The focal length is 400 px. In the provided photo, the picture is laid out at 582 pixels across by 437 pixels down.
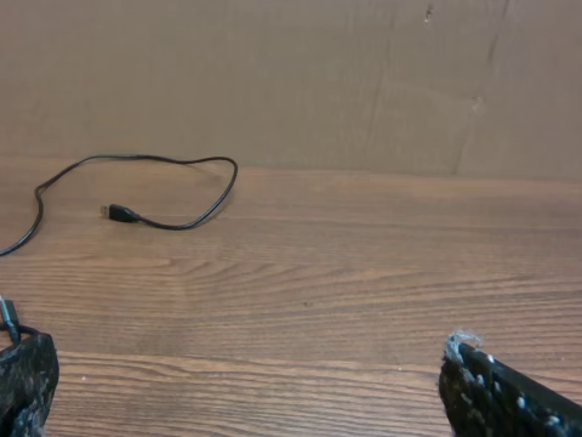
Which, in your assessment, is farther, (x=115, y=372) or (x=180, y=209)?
(x=180, y=209)

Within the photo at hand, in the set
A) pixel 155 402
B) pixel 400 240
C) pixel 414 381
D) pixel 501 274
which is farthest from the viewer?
pixel 400 240

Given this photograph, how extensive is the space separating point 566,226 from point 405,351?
344 mm

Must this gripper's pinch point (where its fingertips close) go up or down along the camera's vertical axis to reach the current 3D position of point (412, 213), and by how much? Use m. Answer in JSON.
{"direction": "up", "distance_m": 0.041}

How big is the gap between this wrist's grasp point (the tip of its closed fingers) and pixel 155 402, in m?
0.203

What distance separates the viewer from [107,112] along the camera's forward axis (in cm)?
56.6

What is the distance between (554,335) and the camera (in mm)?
351

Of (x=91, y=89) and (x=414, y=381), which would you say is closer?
(x=414, y=381)

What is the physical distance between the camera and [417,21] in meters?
0.537

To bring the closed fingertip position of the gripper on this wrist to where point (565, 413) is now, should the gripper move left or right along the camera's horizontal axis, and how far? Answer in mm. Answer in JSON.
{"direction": "right", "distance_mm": 53}

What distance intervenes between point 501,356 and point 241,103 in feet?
1.450

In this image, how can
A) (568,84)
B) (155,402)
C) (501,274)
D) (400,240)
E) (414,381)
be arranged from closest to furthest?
(155,402) < (414,381) < (501,274) < (400,240) < (568,84)

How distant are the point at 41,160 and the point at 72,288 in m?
0.339

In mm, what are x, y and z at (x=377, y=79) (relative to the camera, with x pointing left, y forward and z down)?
(-121, 571, -197)

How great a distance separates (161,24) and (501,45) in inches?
18.16

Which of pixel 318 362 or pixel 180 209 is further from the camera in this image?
pixel 180 209

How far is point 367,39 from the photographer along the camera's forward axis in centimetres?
54.4

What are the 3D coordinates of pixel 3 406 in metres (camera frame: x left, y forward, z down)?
(0.056, 0.071, 0.036)

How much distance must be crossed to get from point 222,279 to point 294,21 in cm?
36.2

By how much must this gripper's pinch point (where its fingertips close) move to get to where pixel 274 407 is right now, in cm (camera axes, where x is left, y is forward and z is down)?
(0.2, 17.0, 9.3)

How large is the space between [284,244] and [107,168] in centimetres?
31.8

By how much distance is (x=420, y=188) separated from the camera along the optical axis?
1.933 ft

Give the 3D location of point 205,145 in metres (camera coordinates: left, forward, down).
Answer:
(0.133, 0.602, -0.114)

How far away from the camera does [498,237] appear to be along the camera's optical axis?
488mm

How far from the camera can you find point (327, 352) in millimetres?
311

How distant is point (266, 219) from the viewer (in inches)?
18.89

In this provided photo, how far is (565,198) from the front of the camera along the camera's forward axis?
602 mm
